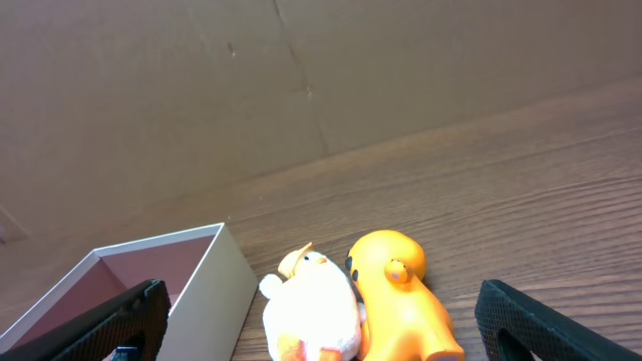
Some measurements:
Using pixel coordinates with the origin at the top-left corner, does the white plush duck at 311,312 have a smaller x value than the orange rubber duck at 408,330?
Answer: yes
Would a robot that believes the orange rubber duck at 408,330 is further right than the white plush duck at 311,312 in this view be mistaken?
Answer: no
